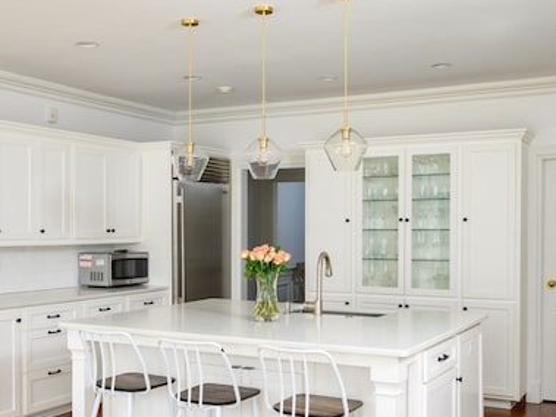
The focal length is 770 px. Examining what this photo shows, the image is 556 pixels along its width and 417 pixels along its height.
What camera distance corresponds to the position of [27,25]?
4364 millimetres

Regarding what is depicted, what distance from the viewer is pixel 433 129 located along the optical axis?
255 inches

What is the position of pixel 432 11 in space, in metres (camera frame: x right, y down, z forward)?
(0.82, -1.05, 4.18)

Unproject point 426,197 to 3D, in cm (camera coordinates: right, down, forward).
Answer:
(115, -8, 607)

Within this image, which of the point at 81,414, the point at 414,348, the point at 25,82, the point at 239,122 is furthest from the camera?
the point at 239,122

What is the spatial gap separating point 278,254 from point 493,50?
2190 mm

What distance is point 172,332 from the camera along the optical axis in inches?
142

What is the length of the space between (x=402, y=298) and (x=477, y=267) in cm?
63

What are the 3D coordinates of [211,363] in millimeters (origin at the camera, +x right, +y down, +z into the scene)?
(-335, 785, 3864)

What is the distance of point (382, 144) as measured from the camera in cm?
618

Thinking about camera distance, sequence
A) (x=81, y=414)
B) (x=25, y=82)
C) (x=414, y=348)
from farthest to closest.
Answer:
(x=25, y=82)
(x=81, y=414)
(x=414, y=348)

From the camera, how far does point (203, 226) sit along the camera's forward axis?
698 cm

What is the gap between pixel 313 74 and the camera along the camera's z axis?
228 inches

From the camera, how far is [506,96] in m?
6.22

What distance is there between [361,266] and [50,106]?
282cm

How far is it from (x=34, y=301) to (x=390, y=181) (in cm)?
289

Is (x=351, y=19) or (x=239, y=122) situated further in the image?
(x=239, y=122)

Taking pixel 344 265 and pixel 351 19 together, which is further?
pixel 344 265

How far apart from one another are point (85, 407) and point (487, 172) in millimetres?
3430

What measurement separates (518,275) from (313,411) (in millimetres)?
2966

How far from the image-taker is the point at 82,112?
6521 mm

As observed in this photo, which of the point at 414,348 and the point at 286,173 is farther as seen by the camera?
the point at 286,173

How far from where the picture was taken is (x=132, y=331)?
3.70 metres
